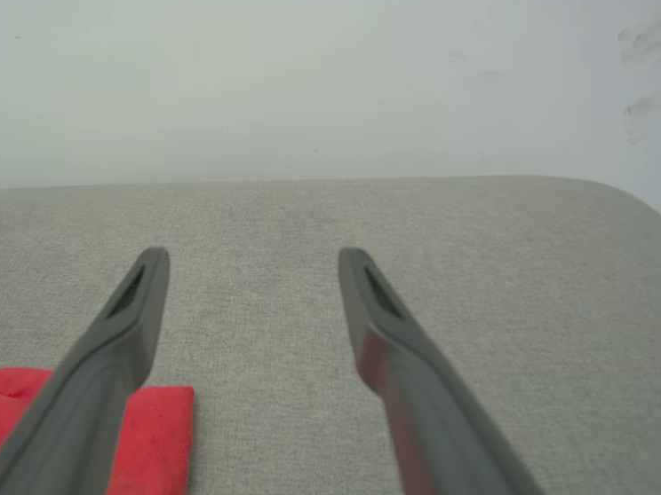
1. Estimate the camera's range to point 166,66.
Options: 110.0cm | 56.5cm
56.5cm
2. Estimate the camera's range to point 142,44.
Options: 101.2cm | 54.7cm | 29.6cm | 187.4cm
54.7cm
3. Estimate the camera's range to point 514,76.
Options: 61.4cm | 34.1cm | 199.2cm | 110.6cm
61.4cm
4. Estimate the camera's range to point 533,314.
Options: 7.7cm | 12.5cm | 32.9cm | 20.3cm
32.9cm
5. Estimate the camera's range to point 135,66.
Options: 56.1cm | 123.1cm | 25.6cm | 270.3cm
56.1cm
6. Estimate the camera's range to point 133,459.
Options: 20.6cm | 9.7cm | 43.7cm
20.6cm
